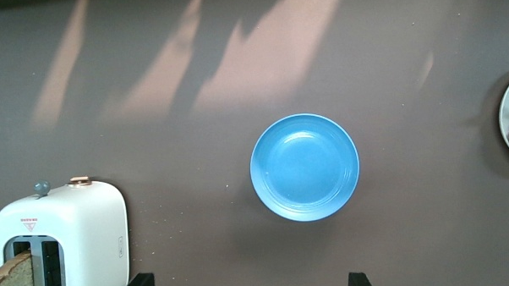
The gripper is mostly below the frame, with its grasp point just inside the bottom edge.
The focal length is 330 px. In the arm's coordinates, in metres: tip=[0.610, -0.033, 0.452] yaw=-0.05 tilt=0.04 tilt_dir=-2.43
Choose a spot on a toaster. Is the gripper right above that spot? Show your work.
Toaster: at (72, 226)
Where the gripper would land: (274, 161)
Offset right in the picture ≈ -0.294 m
Offset up in the picture ≈ -0.072 m
Picture right, in the arm's axes = (cos(yaw), sin(yaw)) = (cos(-0.05), sin(-0.05)) = (0.999, -0.050)
Picture up, in the arm's axes = (-sin(yaw), cos(yaw)) = (0.050, 0.999)
Move = offset right × picture right + offset up × picture up = -0.294 × (0.999, -0.050) + (-0.072) × (0.050, 0.999) = (-0.297, -0.057) m
New position = tip + move = (0.610, -0.033) + (-0.297, -0.057) = (0.313, -0.090) m
Distance to move = √((-0.297)² + (-0.057)²) = 0.302 m
Lined up (within 0.02 m)? 0.302 ≥ 0.02, so no
